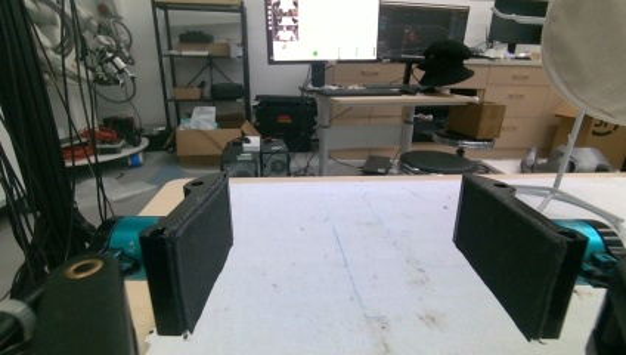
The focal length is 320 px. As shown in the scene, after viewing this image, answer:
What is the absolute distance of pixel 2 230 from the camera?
5.629 ft

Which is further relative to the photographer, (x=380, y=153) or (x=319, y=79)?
(x=380, y=153)

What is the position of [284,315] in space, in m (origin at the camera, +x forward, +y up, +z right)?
(0.219, -0.095, -0.020)

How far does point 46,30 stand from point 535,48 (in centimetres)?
395.2

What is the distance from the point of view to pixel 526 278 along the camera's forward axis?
0.238 feet

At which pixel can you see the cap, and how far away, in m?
(589, 51), 0.232 m

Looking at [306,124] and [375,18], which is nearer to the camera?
[375,18]

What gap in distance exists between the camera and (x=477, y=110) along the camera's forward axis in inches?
63.71

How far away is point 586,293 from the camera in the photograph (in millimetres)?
244

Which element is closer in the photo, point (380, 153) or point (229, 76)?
point (380, 153)

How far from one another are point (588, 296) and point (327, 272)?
0.199m

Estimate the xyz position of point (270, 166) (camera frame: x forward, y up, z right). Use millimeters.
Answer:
(1739, 58, -229)

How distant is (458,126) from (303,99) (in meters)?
1.388

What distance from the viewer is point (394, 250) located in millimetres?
294

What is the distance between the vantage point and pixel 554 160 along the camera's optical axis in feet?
7.223

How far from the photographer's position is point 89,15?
254.3 centimetres

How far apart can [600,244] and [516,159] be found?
331.0 cm

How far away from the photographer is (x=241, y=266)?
270 millimetres
